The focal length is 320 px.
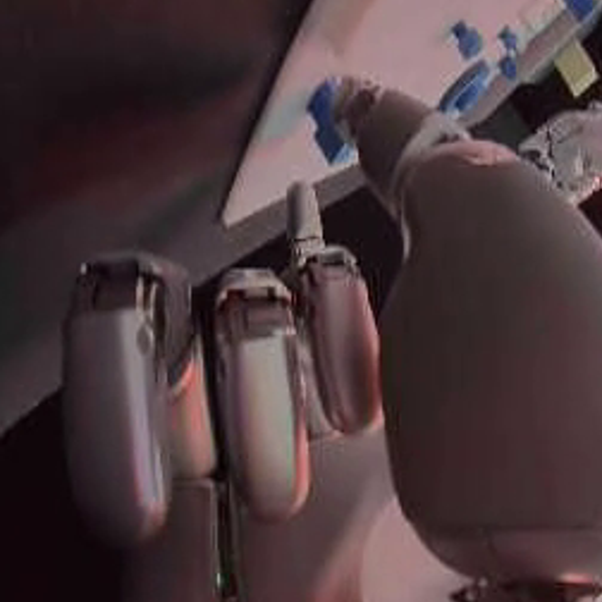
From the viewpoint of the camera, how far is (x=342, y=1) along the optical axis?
3.42 inches

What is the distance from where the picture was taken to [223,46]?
9.3 cm

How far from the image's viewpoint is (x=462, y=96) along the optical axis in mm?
252

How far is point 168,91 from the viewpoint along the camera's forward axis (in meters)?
0.096

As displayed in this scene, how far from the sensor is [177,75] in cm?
9.3

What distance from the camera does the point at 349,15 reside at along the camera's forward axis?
88 millimetres

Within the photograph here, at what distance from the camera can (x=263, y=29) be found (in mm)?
96

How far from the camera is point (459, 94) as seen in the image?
0.249 meters

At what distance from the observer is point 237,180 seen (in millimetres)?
167
